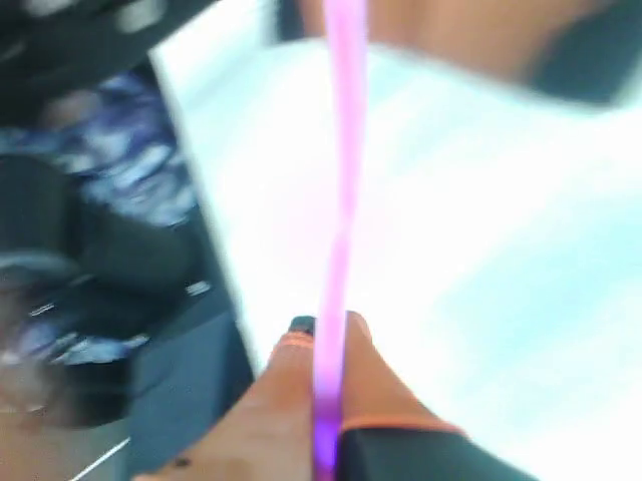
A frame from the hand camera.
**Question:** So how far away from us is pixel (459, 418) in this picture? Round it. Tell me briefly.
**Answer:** It's 27 cm away.

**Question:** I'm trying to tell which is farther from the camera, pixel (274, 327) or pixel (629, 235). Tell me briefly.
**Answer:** Pixel (274, 327) is further away.

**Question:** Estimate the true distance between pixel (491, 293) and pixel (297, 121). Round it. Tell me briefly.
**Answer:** Close to 23 cm.

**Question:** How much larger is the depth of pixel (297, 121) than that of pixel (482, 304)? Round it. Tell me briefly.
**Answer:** Estimated 15 cm.

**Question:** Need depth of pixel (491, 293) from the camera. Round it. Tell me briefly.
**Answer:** I'd say 28 cm.

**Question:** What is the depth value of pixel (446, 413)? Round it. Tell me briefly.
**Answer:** About 27 cm from the camera.

